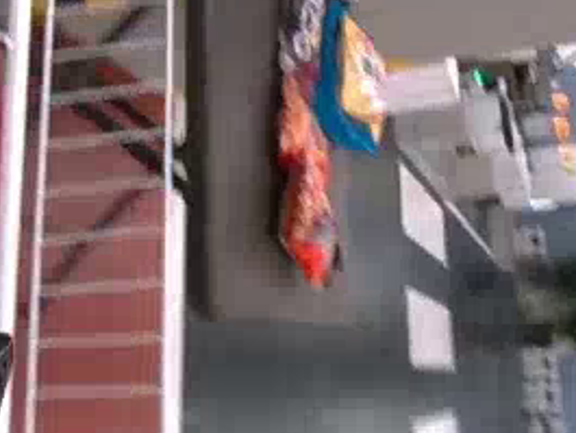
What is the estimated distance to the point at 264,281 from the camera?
1343 mm

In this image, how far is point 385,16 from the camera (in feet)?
6.90

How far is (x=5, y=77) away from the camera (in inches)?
20.06

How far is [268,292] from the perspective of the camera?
4.448 feet

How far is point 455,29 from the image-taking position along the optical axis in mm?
2171

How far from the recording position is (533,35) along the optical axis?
2208 millimetres

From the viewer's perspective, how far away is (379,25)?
2.15 meters

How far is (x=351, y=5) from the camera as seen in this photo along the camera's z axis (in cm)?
172.1

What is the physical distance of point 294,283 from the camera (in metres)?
1.45
